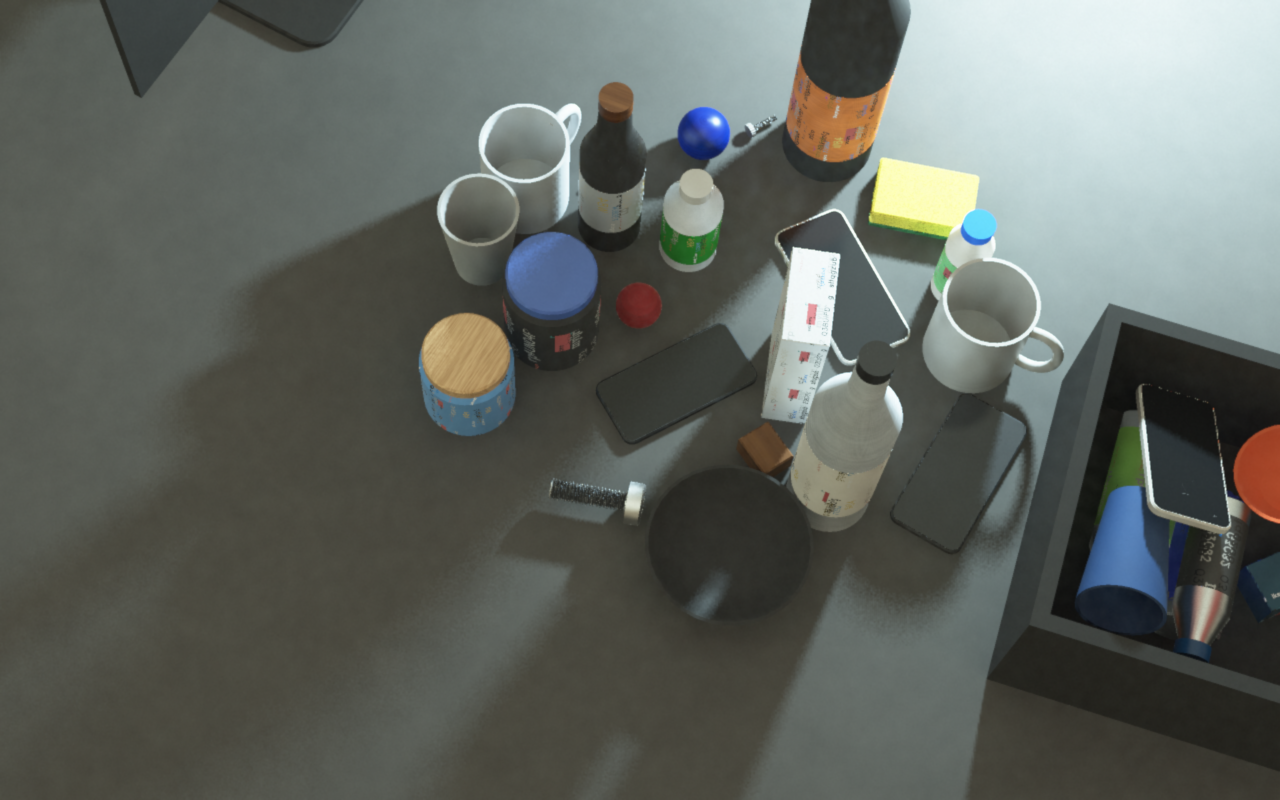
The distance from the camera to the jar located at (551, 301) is 1.72 m.
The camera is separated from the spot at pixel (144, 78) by 1.81 m.
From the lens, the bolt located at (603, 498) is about 1.75 m away.
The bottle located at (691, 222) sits 1.79 m from the camera.
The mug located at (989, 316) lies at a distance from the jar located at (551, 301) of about 0.43 m.
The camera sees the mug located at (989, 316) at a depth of 1.86 m.
